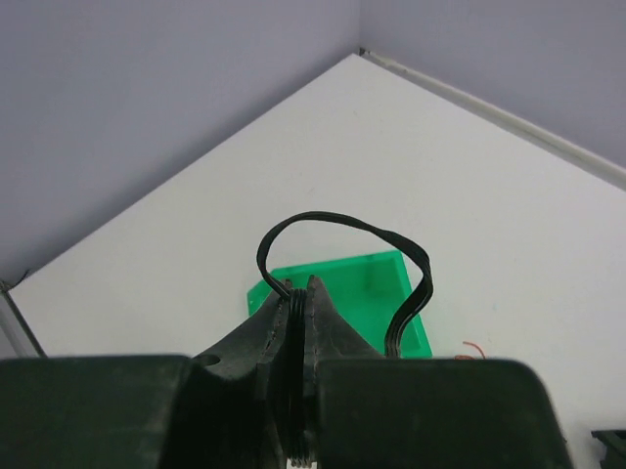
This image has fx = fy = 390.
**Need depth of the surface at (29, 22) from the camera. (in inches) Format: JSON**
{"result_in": 15.1}

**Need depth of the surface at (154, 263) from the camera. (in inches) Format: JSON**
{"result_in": 20.5}

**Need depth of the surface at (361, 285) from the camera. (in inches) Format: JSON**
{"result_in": 17.8}

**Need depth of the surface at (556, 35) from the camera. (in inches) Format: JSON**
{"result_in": 20.3}

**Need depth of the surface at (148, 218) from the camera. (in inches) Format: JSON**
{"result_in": 22.2}

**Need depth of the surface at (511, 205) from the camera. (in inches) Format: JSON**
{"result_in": 21.2}

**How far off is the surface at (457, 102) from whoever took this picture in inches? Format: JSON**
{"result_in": 26.2}

